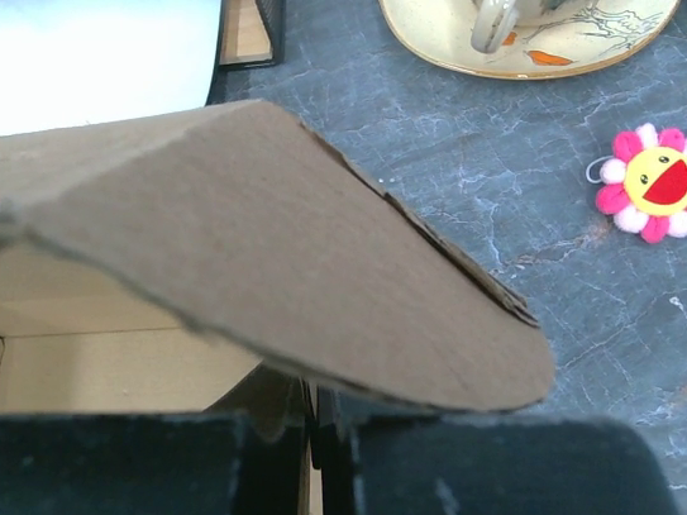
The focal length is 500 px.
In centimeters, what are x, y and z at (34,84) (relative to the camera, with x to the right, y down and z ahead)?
(-22.5, -12.7, 34.8)

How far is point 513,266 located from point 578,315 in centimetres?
4.6

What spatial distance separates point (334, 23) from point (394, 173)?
0.430ft

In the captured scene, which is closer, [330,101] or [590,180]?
[590,180]

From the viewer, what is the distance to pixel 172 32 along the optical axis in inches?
13.56

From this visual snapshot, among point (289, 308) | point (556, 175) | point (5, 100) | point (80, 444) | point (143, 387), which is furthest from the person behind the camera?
point (5, 100)

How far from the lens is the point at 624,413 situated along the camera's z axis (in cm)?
27.5

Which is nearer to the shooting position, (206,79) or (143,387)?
(143,387)

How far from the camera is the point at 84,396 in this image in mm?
291

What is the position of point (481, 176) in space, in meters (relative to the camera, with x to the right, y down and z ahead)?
(0.088, -0.052, 0.320)

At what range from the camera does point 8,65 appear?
0.356m

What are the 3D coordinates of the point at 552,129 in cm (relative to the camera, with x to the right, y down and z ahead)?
(13.4, -8.2, 32.3)

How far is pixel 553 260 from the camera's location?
301mm

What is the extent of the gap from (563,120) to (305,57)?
18.4cm

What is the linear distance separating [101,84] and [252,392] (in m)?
0.332

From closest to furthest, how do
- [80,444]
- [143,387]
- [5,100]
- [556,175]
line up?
[80,444]
[143,387]
[556,175]
[5,100]

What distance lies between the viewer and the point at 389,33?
35.7cm

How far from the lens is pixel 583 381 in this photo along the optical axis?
281 millimetres

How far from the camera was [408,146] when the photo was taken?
332mm

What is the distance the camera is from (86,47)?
1.159ft

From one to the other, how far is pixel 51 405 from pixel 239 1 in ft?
0.981

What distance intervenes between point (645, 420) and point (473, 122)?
203mm

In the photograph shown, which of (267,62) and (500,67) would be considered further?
(267,62)
